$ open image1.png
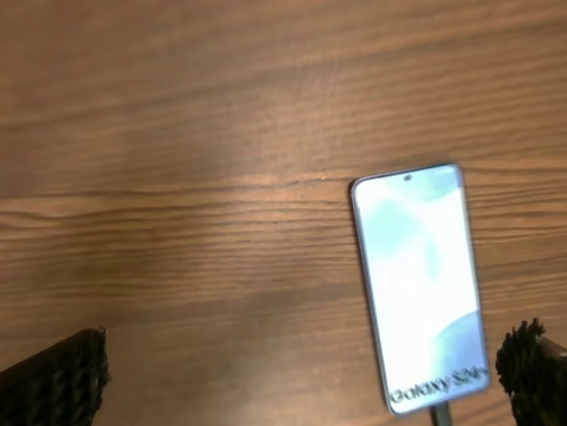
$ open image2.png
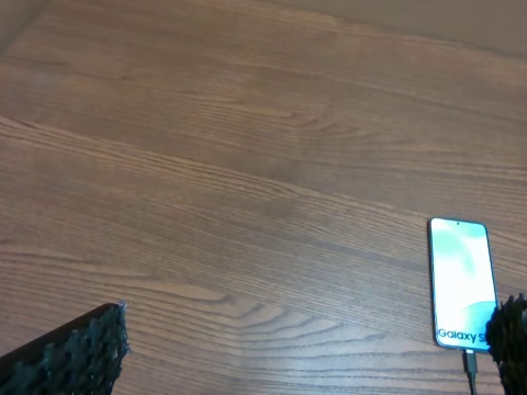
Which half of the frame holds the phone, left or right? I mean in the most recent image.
right

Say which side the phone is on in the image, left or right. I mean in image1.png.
right

